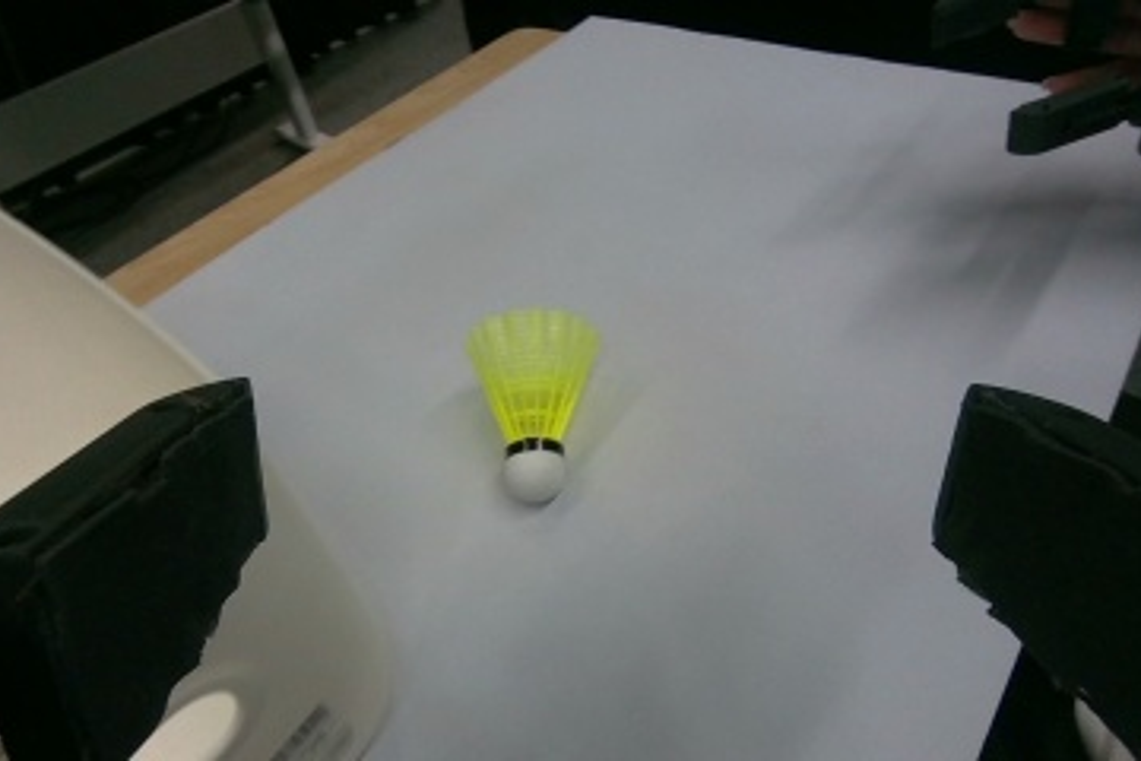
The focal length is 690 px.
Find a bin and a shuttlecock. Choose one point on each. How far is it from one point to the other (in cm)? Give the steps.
Bin: at (7, 347), depth: about 29.7 cm
Shuttlecock: at (537, 394), depth: about 30.7 cm
Offset in the image plane: about 23.2 cm
Depth offset = 30.7 - 29.7 = 1.0 cm
Straight-line distance = sqrt(offset in the image plane^2 + depth offset^2) = sqrt(23.2^2 + 1.0^2) = 23.2 cm
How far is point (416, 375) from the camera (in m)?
0.37
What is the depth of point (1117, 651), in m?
0.07
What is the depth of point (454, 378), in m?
0.37
